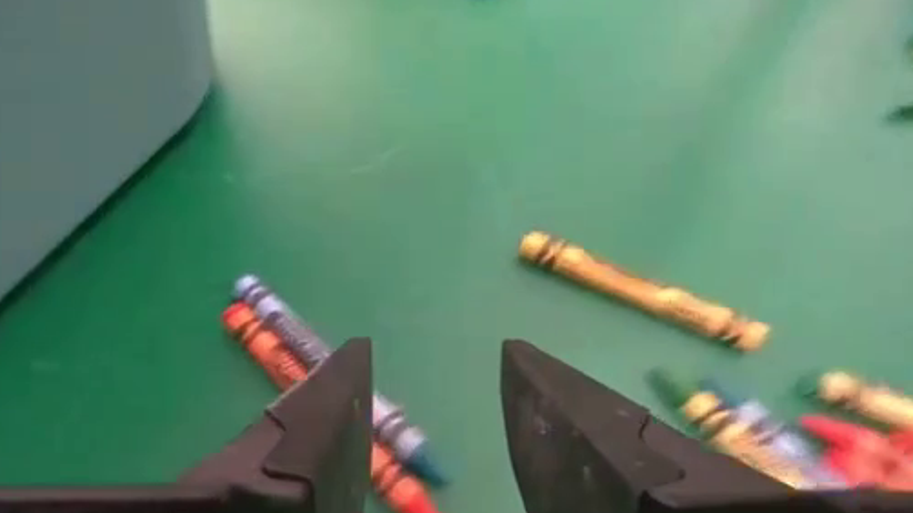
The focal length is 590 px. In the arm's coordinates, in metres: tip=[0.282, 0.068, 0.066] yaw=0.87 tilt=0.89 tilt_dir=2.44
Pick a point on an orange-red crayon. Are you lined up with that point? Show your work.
Orange-red crayon: at (402, 492)
Going straight down, the gripper lands at: (420, 450)
Error right in the image ≈ -0.006 m
Error up in the image ≈ -0.012 m
Image right, in the arm's axes = (cos(yaw), sin(yaw)) = (cos(0.87), sin(0.87)) = (0.645, 0.764)
Image up, in the arm's axes = (-sin(yaw), cos(yaw)) = (-0.764, 0.645)
Move = error right · image right + error up · image up = -0.006 · (0.645, 0.764) + (-0.012) · (-0.764, 0.645) = (0.005, -0.012) m
Target = tip + move = (0.282, 0.068) + (0.005, -0.012) = (0.287, 0.056) m
Length of the move = √(0.005² + (-0.012)²) = 0.013 m
Lined up (within 0.02 m)? 0.013 < 0.02, so yes
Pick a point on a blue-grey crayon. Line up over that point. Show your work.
Blue-grey crayon: at (393, 430)
Going straight down, the gripper lands at: (420, 450)
Error right in the image ≈ -0.008 m
Error up in the image ≈ 0.005 m
Image right, in the arm's axes = (cos(yaw), sin(yaw)) = (cos(0.87), sin(0.87)) = (0.645, 0.764)
Image up, in the arm's axes = (-sin(yaw), cos(yaw)) = (-0.764, 0.645)
Move = error right · image right + error up · image up = -0.008 · (0.645, 0.764) + 0.005 · (-0.764, 0.645) = (-0.009, -0.003) m
Target = tip + move = (0.282, 0.068) + (-0.009, -0.003) = (0.273, 0.065) m
Length of the move = √((-0.009)² + (-0.003)²) = 0.009 m
Lined up to begin with (within 0.02 m)? 0.009 < 0.02, so yes
